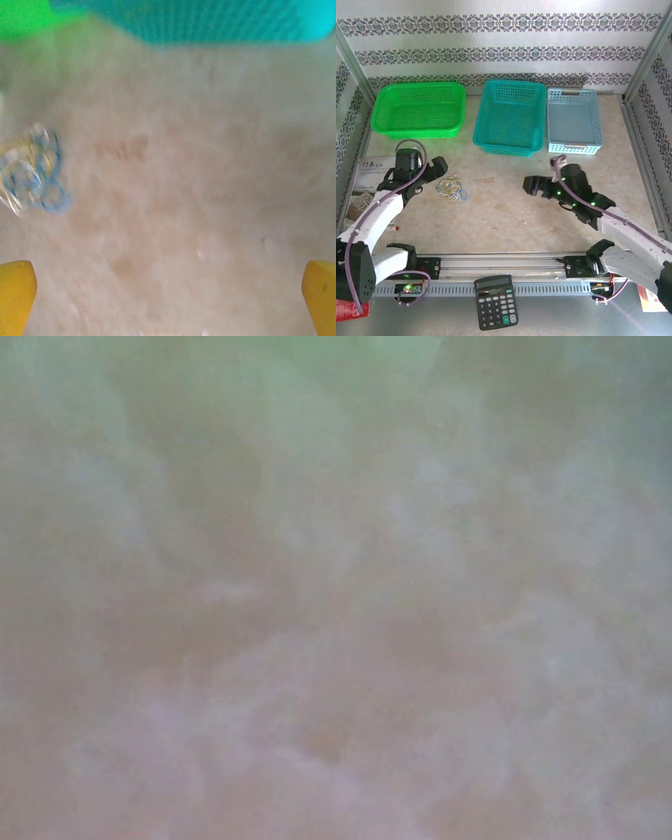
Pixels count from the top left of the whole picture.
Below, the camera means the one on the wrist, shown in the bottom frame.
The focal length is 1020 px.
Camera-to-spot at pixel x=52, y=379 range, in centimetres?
Depth: 20.8 cm.
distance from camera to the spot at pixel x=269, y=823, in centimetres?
The spot at pixel x=269, y=823 sits about 20.5 cm away.
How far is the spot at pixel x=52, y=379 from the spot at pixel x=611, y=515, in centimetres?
About 15.1 cm.
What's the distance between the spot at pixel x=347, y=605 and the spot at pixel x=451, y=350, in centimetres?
Just about 7.8 cm.
